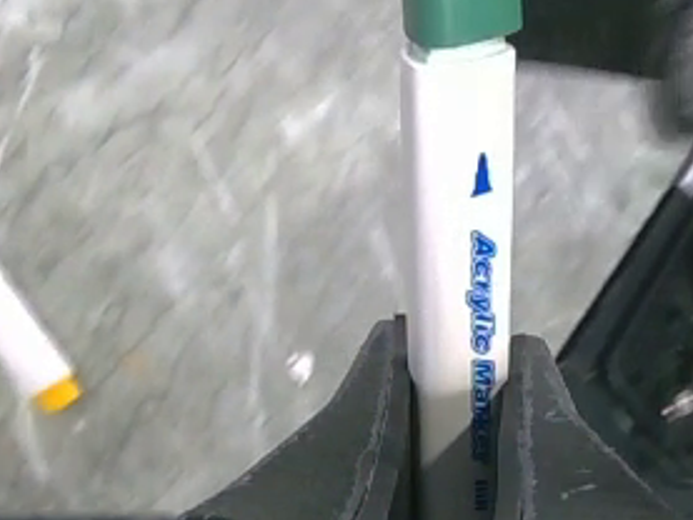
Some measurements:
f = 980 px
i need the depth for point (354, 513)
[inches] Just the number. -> 3.3
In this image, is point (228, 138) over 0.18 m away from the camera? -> yes
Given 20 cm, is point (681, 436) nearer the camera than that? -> no
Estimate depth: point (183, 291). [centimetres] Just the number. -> 30.2
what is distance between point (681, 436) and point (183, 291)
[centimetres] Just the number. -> 21.1
